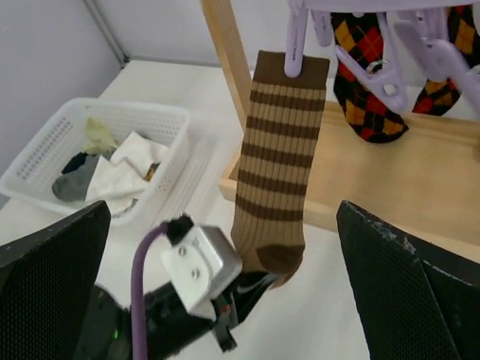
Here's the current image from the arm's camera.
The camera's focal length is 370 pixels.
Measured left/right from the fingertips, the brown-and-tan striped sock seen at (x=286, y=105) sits 5 centimeters right.
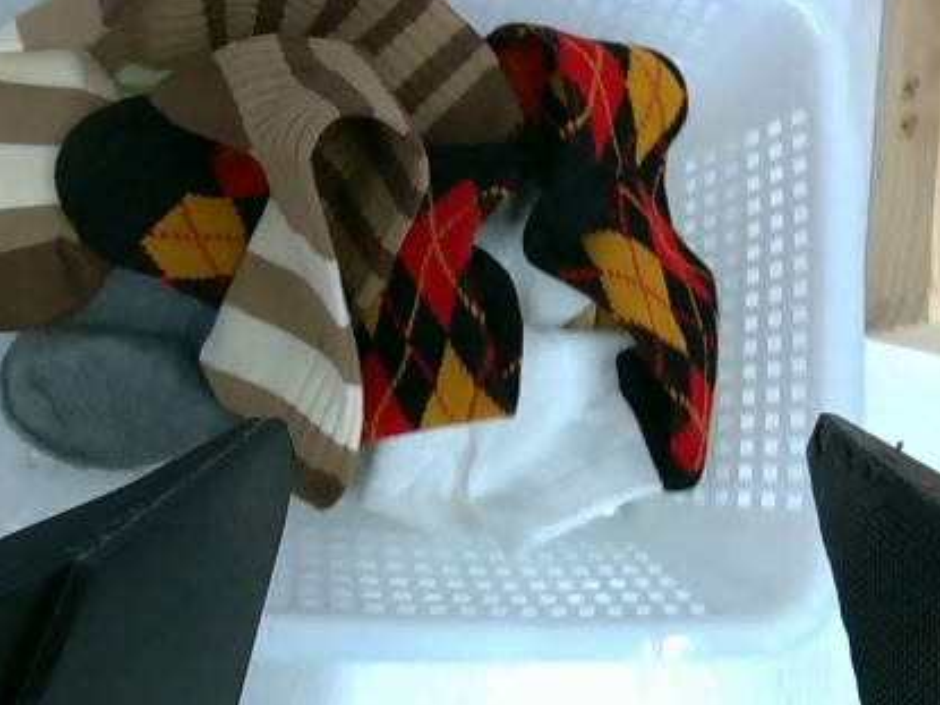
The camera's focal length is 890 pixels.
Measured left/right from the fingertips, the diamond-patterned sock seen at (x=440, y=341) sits 3 centimeters left.
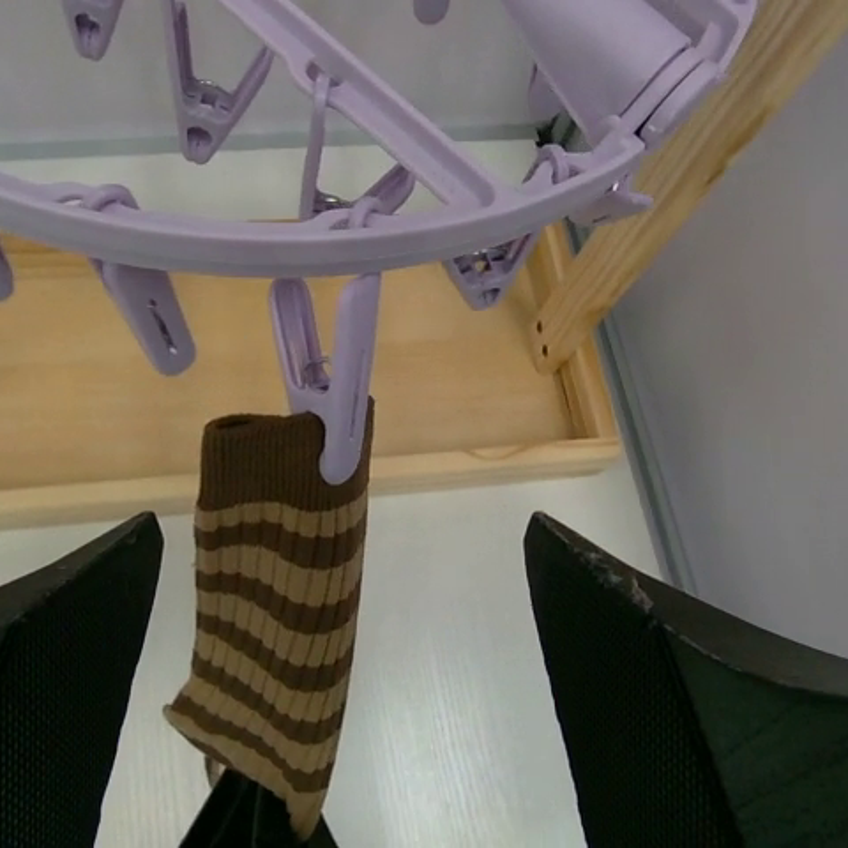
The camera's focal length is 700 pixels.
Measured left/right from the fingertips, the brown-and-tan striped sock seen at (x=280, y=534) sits 2 centimeters left.
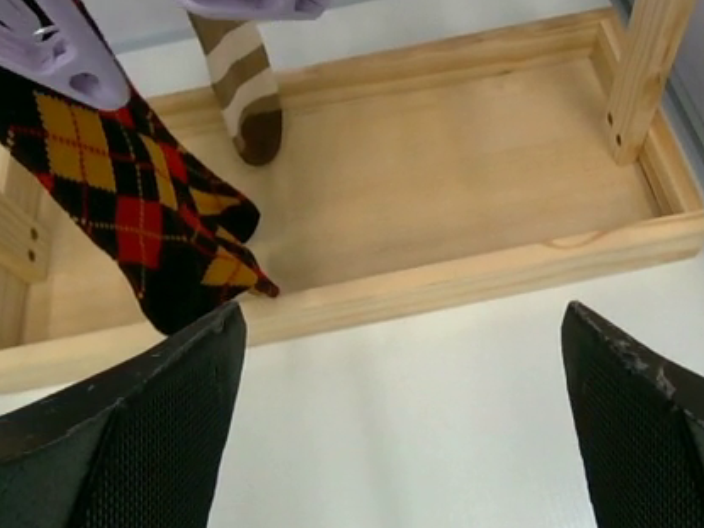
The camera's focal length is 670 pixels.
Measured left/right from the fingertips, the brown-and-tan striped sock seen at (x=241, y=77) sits 14 centimeters left.
